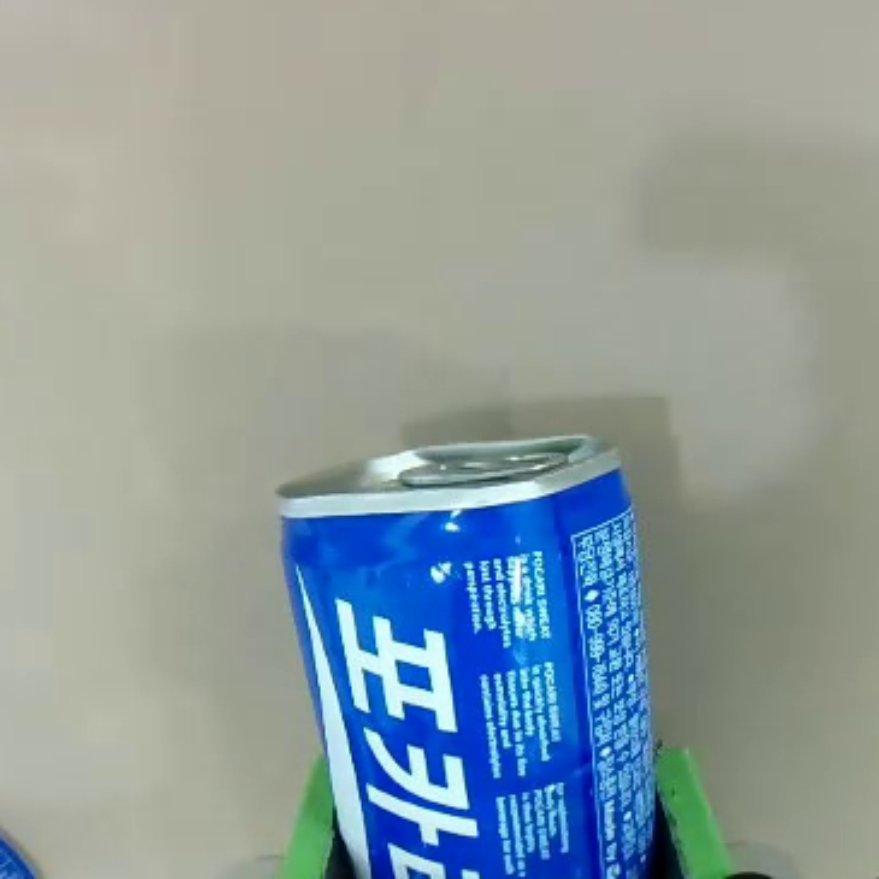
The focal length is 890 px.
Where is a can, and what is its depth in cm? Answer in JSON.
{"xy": [463, 574], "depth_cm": 10.0}
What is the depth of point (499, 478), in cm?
10.4
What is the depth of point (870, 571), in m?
0.147
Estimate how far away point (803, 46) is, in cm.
12.5
